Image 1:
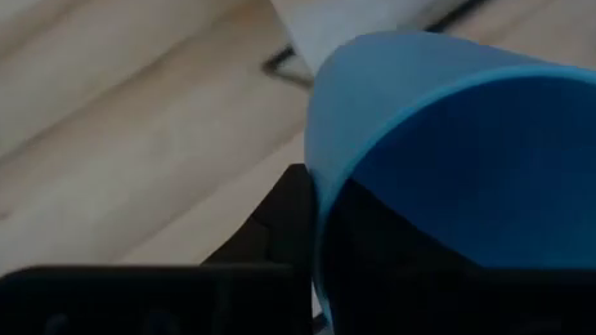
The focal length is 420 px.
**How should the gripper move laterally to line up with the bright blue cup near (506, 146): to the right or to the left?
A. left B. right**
B

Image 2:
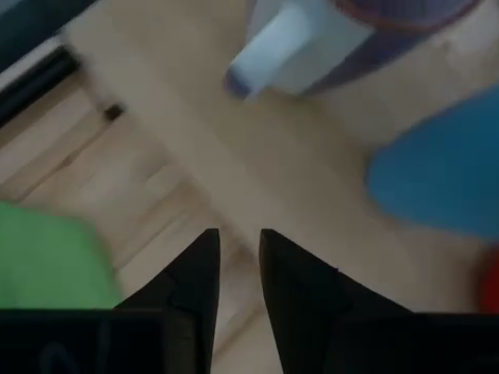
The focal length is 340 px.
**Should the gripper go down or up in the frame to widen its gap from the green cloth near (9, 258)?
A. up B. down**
A

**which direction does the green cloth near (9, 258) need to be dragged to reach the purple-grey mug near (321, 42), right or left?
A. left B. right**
B

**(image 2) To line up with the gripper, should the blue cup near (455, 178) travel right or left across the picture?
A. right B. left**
B

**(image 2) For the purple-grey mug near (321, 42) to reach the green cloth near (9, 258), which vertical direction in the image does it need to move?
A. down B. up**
A

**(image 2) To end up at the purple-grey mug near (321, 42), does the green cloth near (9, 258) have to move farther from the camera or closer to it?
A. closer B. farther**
A

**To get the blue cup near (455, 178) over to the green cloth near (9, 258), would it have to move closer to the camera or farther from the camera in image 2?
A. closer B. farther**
B

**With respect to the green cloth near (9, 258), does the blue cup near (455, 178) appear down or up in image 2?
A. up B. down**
A

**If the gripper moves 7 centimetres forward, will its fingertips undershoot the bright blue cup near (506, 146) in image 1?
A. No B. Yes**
A

